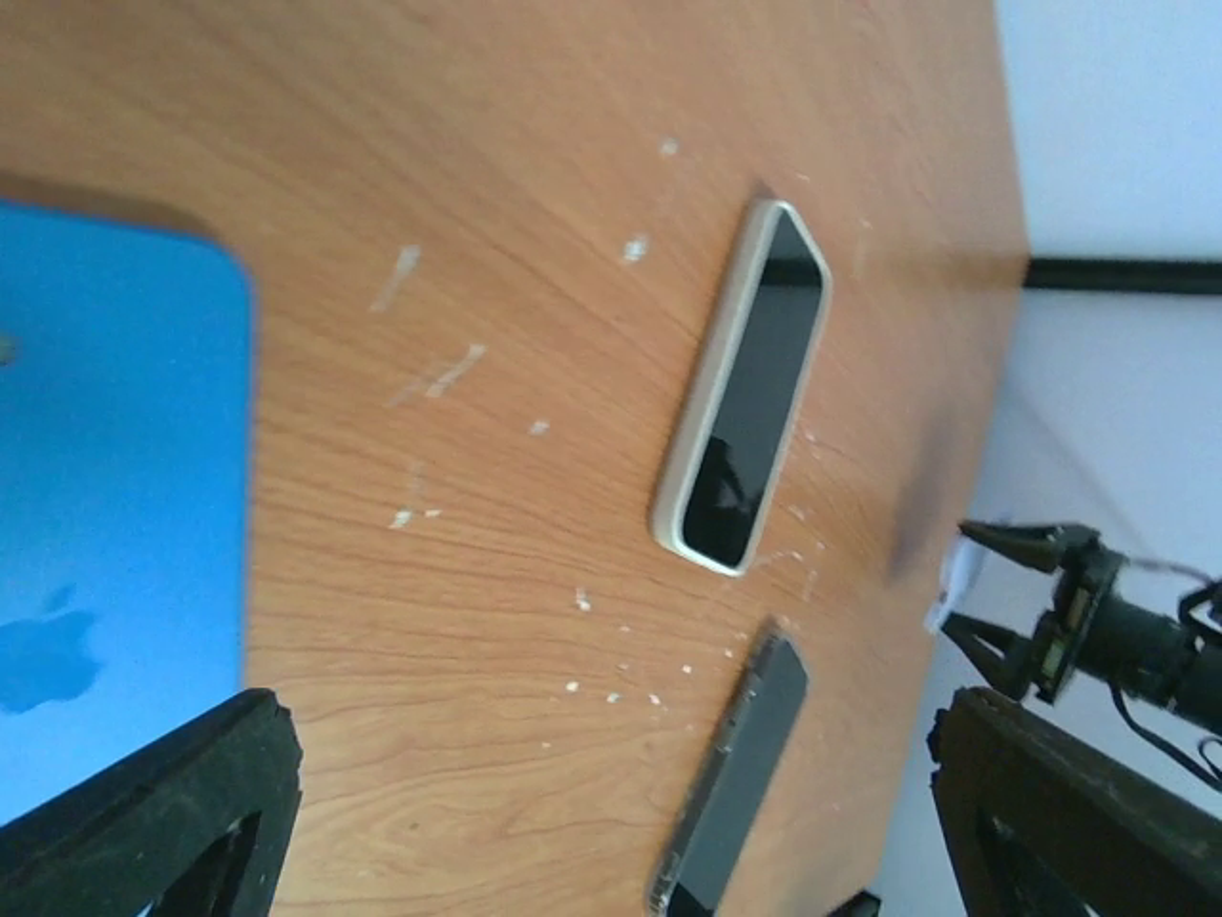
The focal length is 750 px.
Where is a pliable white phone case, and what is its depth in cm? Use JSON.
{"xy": [757, 234], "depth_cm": 29.7}
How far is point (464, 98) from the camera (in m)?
0.183
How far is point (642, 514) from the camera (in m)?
0.281
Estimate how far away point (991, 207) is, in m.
0.661
